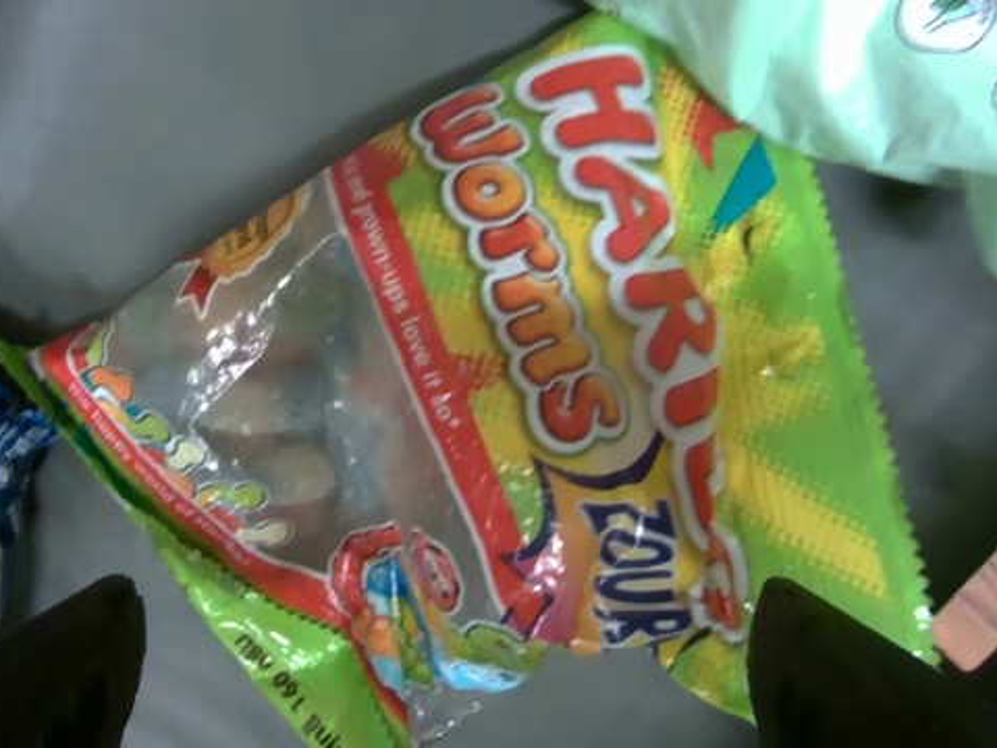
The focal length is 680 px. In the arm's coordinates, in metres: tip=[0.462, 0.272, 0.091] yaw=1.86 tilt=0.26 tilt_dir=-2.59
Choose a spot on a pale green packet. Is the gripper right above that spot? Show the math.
Pale green packet: at (921, 90)
Where the gripper would land: (440, 546)
Error right in the image: about 0.074 m
Error up in the image: about 0.076 m
Image right, in the arm's axes = (cos(yaw), sin(yaw)) = (cos(1.86), sin(1.86)) = (-0.285, 0.958)
Image up, in the arm's axes = (-sin(yaw), cos(yaw)) = (-0.958, -0.285)
Move = error right * image right + error up * image up = 0.074 * (-0.285, 0.958) + 0.076 * (-0.958, -0.285) = (-0.094, 0.049) m
Goal = tip + move = (0.462, 0.272) + (-0.094, 0.049) = (0.368, 0.321) m
Length of the move = sqrt((-0.094)^2 + 0.049^2) = 0.106 m
Lined up (within 0.02 m)? 0.106 >= 0.02, so no
